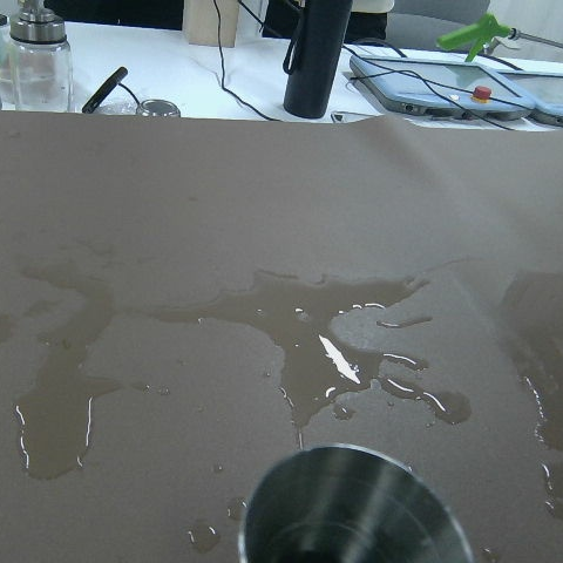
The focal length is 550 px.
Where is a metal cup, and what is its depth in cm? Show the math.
Pixel: (333, 503)
Opposite edges: (249, 503), (442, 503)
Size in pixels = 442 - 249 = 193 px
True size: about 4.2 cm
Distance from the camera = focal length * true size / size in pixels = 550 * 4.2 / 193 = 12.0 cm
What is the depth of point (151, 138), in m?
0.497
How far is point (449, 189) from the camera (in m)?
0.502
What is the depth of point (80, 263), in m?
0.347
